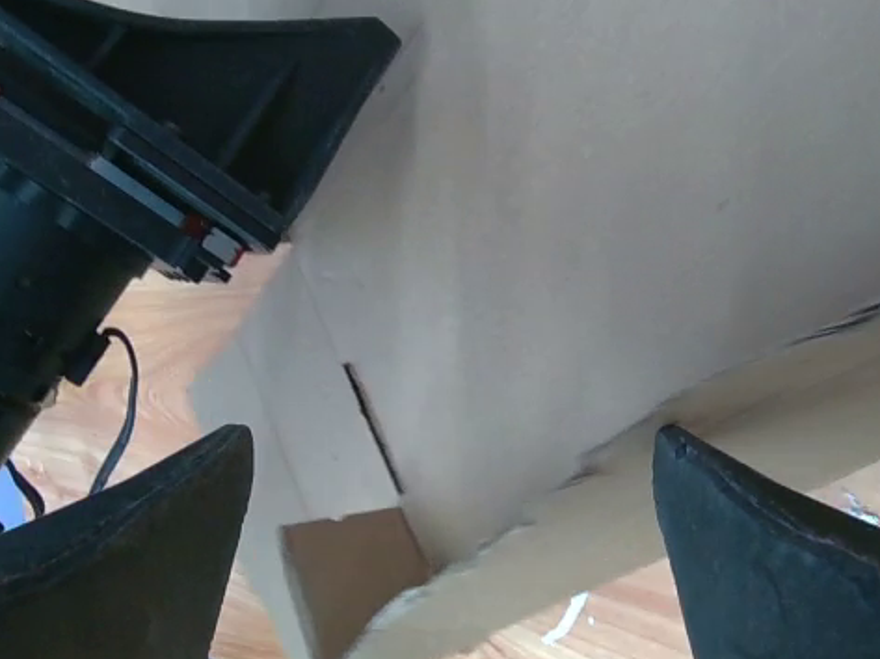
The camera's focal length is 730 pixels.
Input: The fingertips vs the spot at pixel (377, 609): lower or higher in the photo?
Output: In the photo, the fingertips appear higher than the spot at pixel (377, 609).
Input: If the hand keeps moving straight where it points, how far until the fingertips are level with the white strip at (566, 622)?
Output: It's 1.2 centimetres.
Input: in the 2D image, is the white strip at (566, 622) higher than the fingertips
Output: No.
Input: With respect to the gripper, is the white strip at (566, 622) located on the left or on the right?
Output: Right for the white strip at (566, 622).
